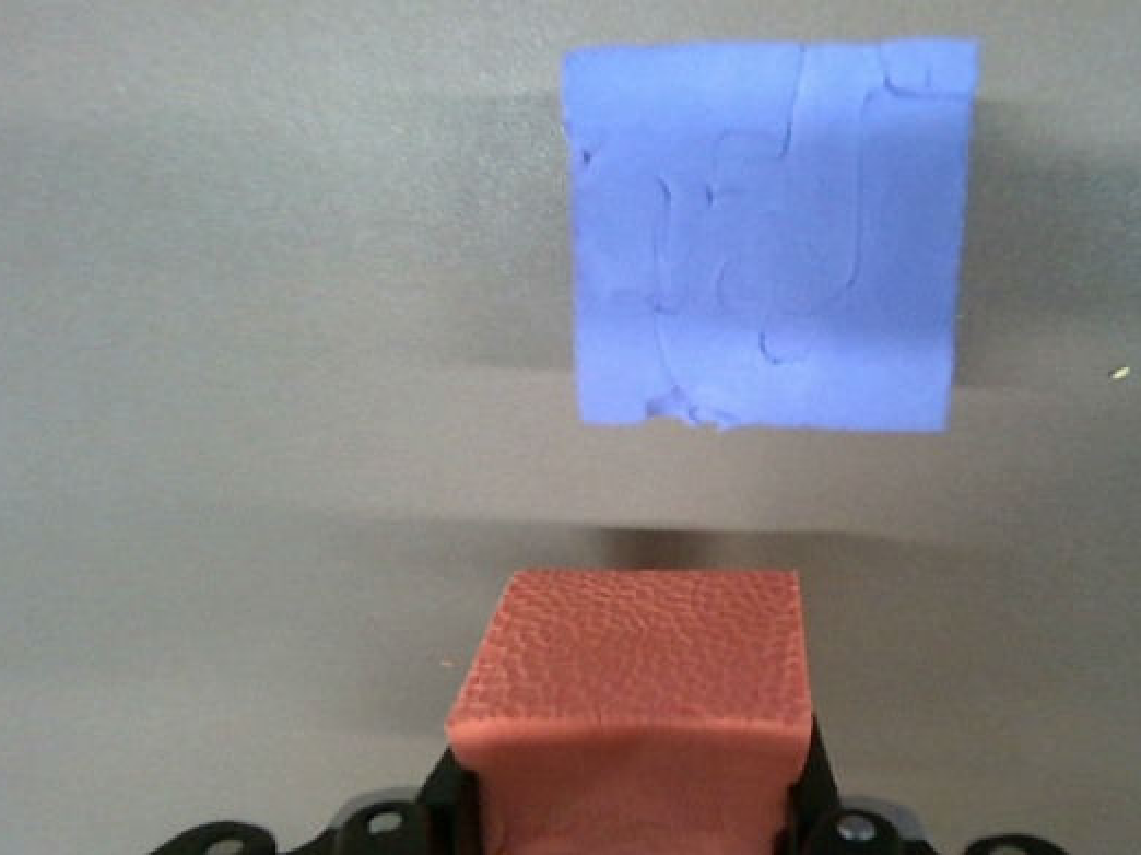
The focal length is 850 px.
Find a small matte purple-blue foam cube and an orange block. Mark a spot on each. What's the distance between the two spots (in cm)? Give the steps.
Small matte purple-blue foam cube: at (768, 191), depth ≈ 12.6 cm
Orange block: at (628, 722), depth ≈ 12.9 cm
Gap across the image ≈ 8.3 cm
Depth gap = 12.9 - 12.6 = 0.3 cm
Distance = √(gap across the image² + depth gap²) = √(8.3² + 0.3²) = 8.3 cm
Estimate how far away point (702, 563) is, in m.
0.211
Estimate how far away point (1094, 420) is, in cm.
19.3
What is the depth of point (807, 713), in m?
0.133
